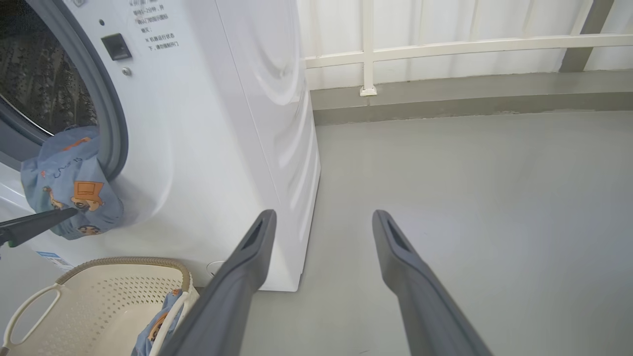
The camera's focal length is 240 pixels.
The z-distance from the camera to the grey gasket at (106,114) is 0.271 m.
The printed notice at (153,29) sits 0.196 m from the camera.
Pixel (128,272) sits 0.460 m from the camera.
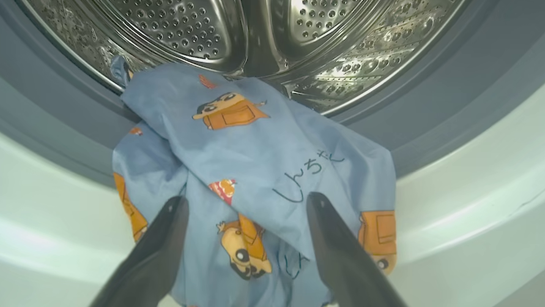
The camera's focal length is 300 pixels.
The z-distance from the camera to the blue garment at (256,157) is 0.165 m.
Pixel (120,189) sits 0.158 m from the camera.
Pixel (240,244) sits 0.164 m from the camera.
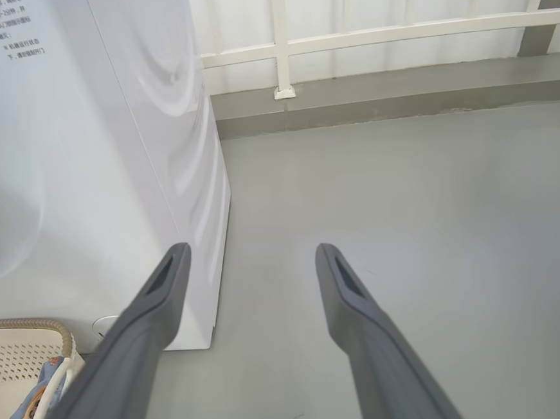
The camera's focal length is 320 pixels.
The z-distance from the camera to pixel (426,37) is 1.100 m.
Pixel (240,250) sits 0.658 m from the camera.
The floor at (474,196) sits 0.717 m from the camera.
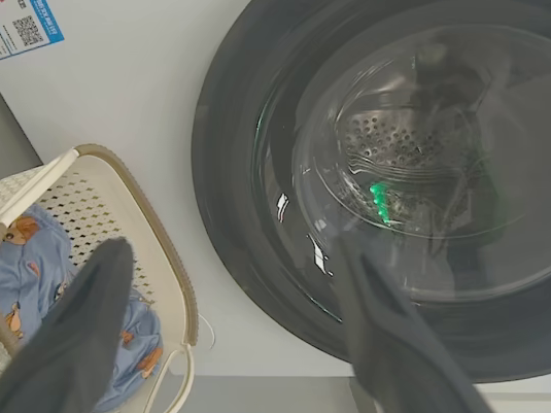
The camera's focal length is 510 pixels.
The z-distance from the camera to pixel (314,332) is 0.592 m.
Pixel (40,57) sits 0.483 m from the camera.
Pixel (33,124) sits 0.538 m from the camera.
